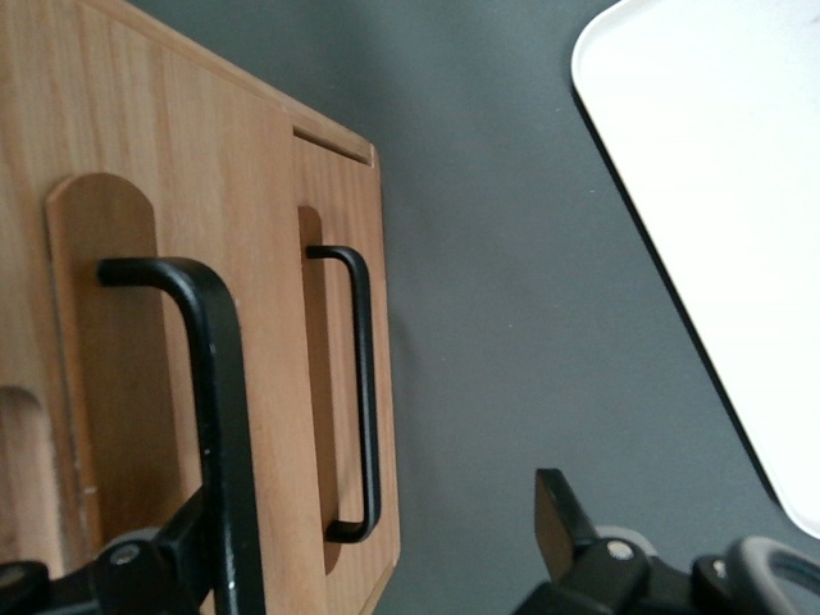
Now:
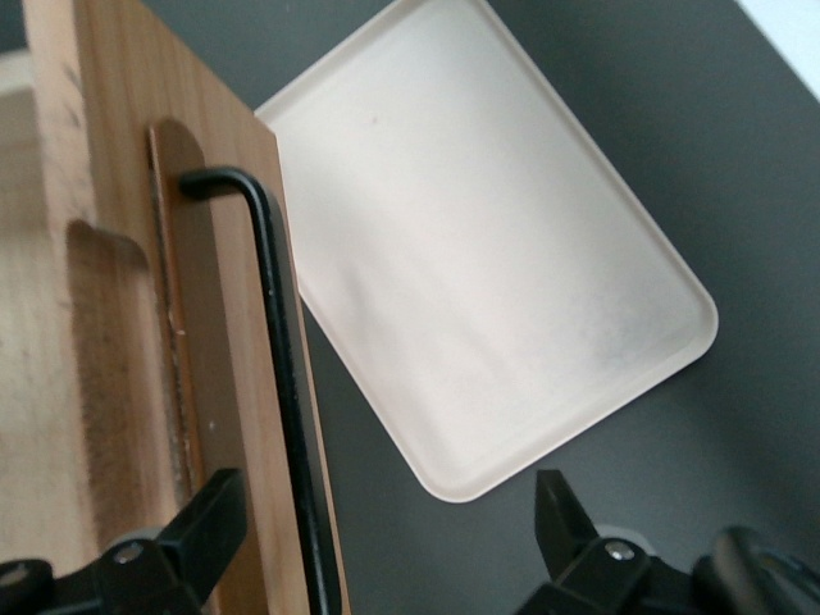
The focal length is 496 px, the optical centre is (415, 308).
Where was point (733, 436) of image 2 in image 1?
out of view
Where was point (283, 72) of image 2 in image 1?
out of view
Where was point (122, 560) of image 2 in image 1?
on the gripper
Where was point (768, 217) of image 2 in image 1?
out of view
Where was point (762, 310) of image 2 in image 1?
out of view
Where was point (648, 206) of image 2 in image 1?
out of view
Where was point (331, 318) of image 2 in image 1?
[691, 286]
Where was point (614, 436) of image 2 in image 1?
out of view
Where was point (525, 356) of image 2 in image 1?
out of view
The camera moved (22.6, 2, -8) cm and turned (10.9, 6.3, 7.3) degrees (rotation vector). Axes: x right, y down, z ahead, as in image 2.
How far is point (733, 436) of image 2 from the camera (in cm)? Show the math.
Same point in image 1: out of view, so can't triangulate
Depth ≈ 37.9 cm
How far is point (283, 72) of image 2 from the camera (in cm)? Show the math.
Same point in image 1: out of view, so can't triangulate
Depth ≈ 44.5 cm
